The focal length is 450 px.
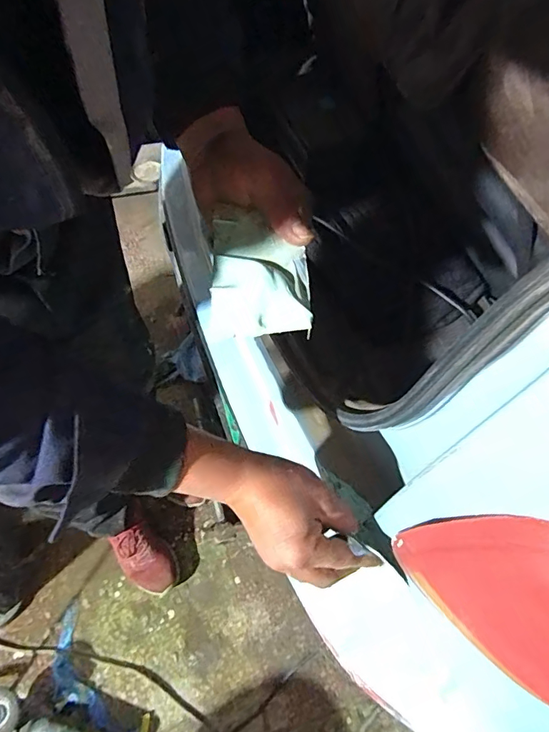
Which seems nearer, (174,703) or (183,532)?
(174,703)

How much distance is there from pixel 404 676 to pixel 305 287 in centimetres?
46.4

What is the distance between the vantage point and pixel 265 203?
13.98 inches

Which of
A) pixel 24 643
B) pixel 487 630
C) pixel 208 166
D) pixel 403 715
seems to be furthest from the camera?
pixel 24 643

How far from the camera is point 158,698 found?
0.94 meters

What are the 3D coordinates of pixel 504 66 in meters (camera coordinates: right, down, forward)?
(0.192, -0.250, 0.377)

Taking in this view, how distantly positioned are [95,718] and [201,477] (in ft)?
2.90

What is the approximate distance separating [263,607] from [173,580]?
21.4 cm

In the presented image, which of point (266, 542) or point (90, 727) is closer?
point (266, 542)

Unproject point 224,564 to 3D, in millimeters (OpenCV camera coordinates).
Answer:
(-119, 474, 1080)

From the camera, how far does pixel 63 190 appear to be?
261 millimetres

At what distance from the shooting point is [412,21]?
50.7 cm

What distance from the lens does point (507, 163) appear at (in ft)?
1.43

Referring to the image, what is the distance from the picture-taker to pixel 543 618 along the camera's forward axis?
0.28 metres

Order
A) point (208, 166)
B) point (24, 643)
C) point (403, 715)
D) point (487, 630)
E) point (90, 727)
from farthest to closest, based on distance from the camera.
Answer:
point (24, 643)
point (90, 727)
point (403, 715)
point (208, 166)
point (487, 630)

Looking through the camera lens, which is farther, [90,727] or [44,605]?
[44,605]

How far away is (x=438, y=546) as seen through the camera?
343 millimetres

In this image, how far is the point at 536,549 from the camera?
0.27m

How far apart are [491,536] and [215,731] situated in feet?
3.02

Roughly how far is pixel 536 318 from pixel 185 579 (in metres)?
1.01

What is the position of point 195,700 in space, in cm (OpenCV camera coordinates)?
(-16.3, 69.6, 94.0)

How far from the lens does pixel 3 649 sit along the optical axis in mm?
991

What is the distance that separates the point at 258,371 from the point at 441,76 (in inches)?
16.06
